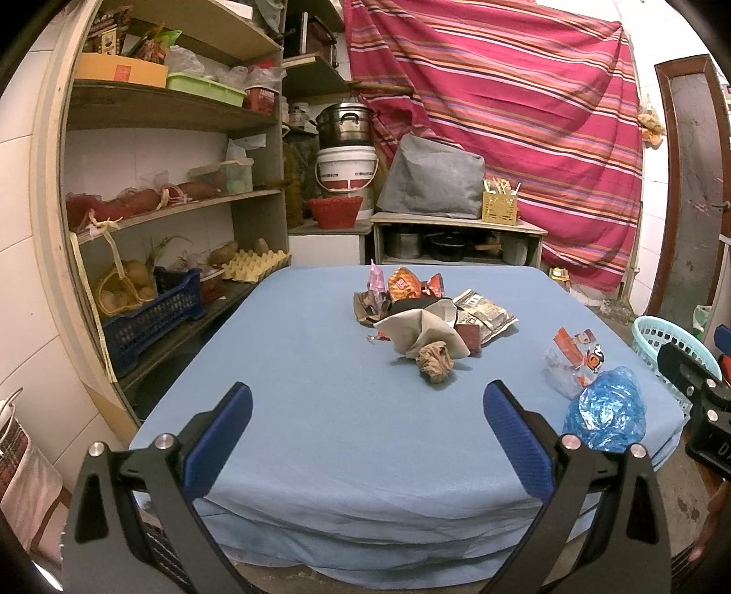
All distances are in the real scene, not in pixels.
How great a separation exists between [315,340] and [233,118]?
33.39 inches

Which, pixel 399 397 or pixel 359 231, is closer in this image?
pixel 399 397

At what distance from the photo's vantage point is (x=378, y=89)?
1234mm

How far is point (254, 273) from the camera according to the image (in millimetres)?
904

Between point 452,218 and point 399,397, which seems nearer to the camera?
point 399,397

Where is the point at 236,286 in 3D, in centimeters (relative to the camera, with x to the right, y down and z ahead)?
(-43.0, -4.5, 86.5)

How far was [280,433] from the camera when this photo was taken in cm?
25.5

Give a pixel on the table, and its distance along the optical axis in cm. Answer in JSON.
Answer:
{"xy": [296, 388], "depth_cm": 32.1}

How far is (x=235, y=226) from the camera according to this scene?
112.1 centimetres

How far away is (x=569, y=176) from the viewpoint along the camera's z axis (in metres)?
1.181

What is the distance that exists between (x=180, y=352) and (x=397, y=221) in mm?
928

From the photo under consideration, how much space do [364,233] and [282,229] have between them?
33.7 centimetres

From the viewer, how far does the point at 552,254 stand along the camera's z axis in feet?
4.519

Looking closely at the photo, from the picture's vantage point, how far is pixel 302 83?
3.460 feet

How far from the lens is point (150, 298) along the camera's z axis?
518 mm

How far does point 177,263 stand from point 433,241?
1038mm

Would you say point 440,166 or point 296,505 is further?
point 440,166

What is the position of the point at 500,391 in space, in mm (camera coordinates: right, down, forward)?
(50, 34, 92)
